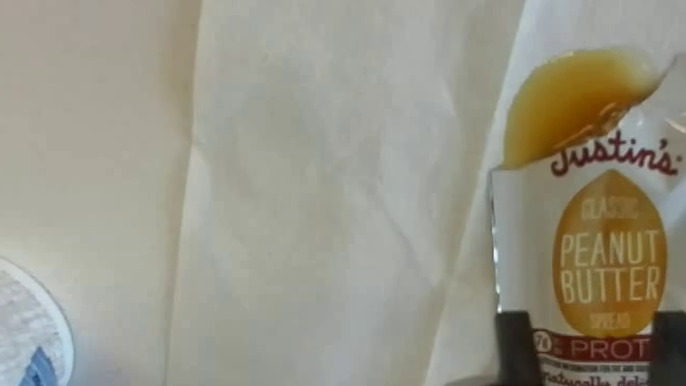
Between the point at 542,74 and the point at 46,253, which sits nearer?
the point at 542,74

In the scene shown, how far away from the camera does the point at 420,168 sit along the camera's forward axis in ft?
0.699

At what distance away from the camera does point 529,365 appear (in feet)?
0.443

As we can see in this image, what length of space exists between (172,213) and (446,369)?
93 millimetres

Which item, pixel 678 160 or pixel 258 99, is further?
pixel 258 99

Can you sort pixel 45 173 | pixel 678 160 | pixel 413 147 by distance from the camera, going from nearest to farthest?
pixel 678 160 < pixel 413 147 < pixel 45 173

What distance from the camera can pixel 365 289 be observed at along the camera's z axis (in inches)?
8.99

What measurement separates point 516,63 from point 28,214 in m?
0.149

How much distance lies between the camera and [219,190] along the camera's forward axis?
228 mm

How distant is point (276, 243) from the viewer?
0.229 meters

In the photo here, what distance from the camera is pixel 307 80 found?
0.212m

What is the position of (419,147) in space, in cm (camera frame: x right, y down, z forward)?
(2.1, -1.2, 21.1)

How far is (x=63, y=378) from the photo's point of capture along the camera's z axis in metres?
0.254

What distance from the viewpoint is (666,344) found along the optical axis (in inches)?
5.79

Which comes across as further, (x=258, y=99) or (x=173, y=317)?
(x=173, y=317)

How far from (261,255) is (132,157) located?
4.5 centimetres

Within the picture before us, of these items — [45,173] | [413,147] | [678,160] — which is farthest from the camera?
[45,173]

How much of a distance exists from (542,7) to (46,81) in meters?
0.134

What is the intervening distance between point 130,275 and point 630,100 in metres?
0.154

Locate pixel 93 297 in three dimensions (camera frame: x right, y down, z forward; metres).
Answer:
(-0.076, 0.033, 0.249)

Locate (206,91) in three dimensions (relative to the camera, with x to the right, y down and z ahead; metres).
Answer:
(-0.036, -0.027, 0.219)

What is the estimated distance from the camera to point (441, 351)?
0.754 ft

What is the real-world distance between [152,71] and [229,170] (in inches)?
1.27
